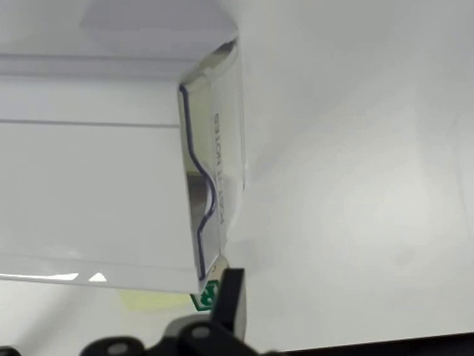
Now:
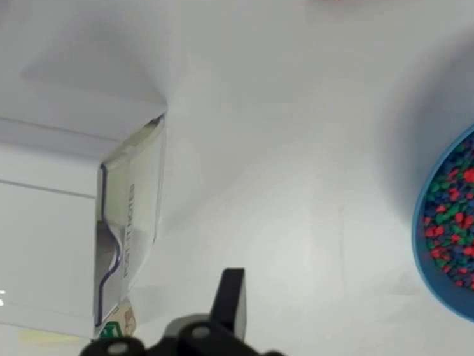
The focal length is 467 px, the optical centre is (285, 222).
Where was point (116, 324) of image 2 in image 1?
[216, 283]
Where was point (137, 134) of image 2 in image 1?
[212, 57]
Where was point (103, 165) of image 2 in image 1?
[182, 86]
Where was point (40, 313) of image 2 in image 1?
[139, 272]
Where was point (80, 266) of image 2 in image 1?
[174, 212]
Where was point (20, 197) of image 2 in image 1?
[97, 139]
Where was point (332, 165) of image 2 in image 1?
[440, 68]
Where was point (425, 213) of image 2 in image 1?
out of view
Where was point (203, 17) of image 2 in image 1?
out of view
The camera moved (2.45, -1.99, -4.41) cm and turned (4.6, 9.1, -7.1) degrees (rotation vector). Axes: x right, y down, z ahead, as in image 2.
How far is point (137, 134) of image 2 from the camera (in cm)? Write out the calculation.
In image 1: (212, 57)
Lens distortion: small
Corrected for the turn = (212, 57) rotated by (-4.6, -9.1, 7.1) degrees = (156, 81)
Shift in y = 81 - 134 = -53 px
Pixels from centre = 81 - 222 = -141 px
Depth = (focal length × move down - pixels from centre × move ahead) / shift = (467 × (-1.99) - (-141) × (-4.41)) / (-53) = (-929.33 - 621.81) / (-53) = -1551.14 / (-53) = 29.3 cm
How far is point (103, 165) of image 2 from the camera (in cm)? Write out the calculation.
In image 1: (182, 86)
Lens distortion: small
Corrected for the turn = (182, 86) rotated by (-4.6, -9.1, 7.1) degrees = (120, 104)
Shift in y = 104 - 165 = -61 px
Pixels from centre = 104 - 222 = -118 px
Depth = (focal length × move down - pixels from centre × move ahead) / shift = (467 × (-1.99) - (-118) × (-4.41)) / (-61) = (-929.33 - 520.38) / (-61) = -1449.71 / (-61) = 23.8 cm
